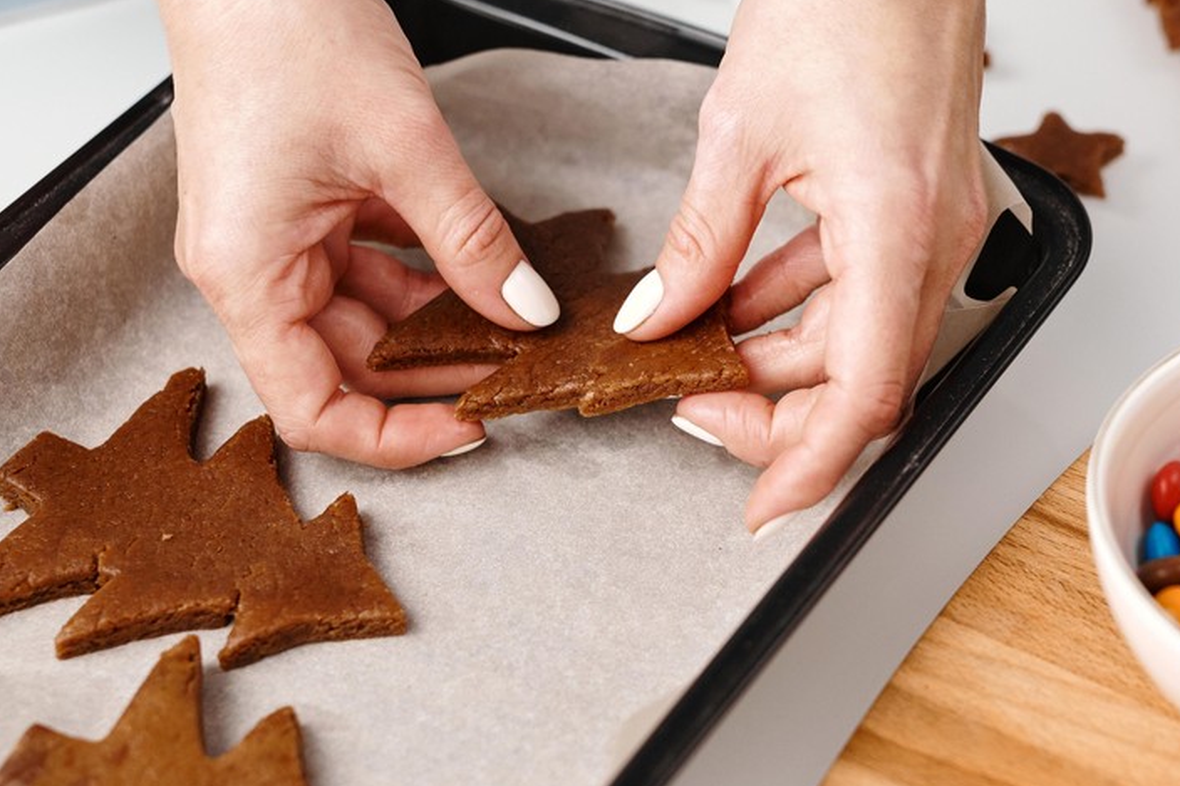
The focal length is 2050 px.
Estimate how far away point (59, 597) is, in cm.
47.5
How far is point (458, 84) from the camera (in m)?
0.600
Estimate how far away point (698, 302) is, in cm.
48.6
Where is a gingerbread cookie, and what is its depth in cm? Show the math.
Location: (175, 542)
Opposite edges: (19, 525), (381, 579)
Size in the image = √((381 − 19)² + (579 − 525)²) = 366 px
Physical size ≈ 8.5 cm
Depth = focal length × physical size / size in the image = 2050 × 8.5 / 366 = 47.6 cm
